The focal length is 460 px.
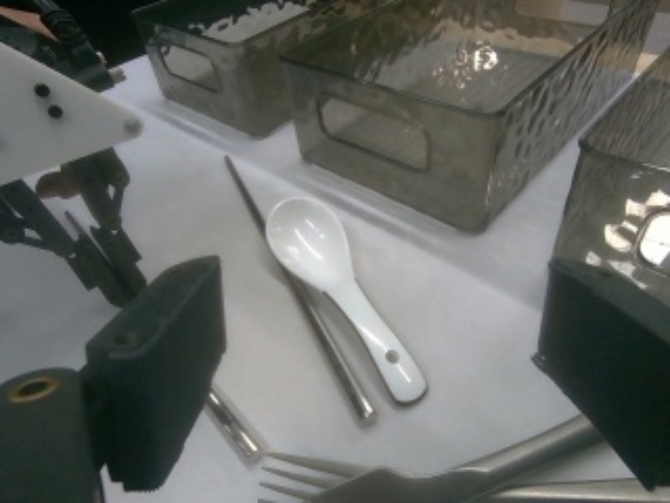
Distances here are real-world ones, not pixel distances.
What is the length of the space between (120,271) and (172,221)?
68mm

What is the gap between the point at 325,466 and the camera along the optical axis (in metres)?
0.180

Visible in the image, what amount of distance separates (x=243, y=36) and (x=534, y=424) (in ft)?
1.519

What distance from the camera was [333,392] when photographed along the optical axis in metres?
0.202

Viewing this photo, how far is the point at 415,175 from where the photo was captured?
0.263m

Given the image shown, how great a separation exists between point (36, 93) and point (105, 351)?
13.1 cm

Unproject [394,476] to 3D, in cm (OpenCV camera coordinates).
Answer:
(2.2, 8.4, 16.9)

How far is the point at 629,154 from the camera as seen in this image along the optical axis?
0.271 metres

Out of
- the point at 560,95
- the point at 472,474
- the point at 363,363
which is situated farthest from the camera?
the point at 560,95

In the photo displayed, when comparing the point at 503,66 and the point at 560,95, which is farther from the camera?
the point at 503,66

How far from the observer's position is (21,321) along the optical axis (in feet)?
0.834

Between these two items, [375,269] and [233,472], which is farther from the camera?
[375,269]

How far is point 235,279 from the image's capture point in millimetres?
259

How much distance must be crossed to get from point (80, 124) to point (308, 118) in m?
0.162

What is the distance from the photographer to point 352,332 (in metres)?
0.225

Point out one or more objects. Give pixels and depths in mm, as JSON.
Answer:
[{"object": "fork", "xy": [390, 478], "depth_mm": 169}]

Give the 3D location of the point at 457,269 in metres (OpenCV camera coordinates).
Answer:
(0.066, 0.010, 0.246)

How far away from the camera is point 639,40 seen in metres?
0.341
